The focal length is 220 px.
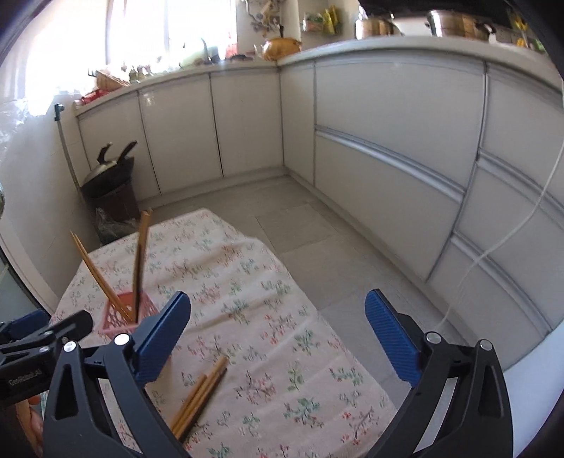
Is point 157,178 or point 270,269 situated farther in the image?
point 157,178

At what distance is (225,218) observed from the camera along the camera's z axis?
1.079 meters

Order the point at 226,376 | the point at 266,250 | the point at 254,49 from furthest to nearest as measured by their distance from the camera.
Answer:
the point at 254,49 → the point at 266,250 → the point at 226,376

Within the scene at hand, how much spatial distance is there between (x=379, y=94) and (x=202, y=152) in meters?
0.980

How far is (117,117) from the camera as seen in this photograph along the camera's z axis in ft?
2.639

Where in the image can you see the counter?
(452, 45)

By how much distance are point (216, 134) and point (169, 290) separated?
1.005 metres

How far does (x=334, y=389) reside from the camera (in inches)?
9.12

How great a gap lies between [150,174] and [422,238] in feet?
4.387

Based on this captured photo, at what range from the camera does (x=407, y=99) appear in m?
0.432

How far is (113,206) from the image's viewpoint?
83.5 centimetres

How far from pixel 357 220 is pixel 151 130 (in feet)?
3.769

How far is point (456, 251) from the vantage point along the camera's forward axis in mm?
434

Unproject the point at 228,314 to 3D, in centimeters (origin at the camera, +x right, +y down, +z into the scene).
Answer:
(-8.5, 13.7, 34.2)

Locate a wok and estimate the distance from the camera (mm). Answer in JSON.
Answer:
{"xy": [109, 183], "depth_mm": 752}

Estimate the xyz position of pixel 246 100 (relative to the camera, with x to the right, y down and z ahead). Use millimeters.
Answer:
(-179, -755, 1061)

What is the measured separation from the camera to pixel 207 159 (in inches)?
46.64

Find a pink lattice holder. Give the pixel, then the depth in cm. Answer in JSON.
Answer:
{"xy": [127, 313], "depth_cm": 25.5}

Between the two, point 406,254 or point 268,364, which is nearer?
point 268,364

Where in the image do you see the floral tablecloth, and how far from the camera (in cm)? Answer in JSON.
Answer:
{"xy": [267, 317], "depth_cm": 33.9}

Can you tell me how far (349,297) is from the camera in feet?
2.170
